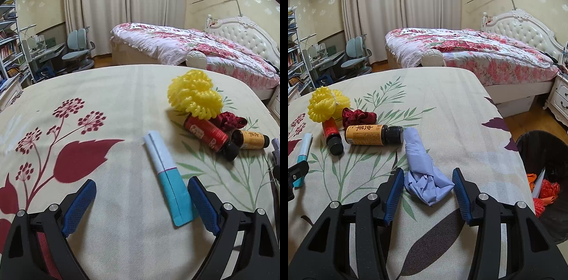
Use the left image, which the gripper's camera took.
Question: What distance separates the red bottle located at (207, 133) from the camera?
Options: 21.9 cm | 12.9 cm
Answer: 12.9 cm

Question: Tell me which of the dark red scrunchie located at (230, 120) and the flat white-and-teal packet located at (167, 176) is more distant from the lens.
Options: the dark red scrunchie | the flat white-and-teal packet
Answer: the dark red scrunchie

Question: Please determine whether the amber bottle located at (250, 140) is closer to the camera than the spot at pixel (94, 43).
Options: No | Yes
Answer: Yes

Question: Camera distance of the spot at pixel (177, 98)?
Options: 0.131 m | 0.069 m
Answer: 0.131 m

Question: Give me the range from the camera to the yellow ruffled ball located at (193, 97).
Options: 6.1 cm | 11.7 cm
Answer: 11.7 cm

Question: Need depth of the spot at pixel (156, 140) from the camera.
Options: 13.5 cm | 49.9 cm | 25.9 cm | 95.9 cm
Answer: 13.5 cm

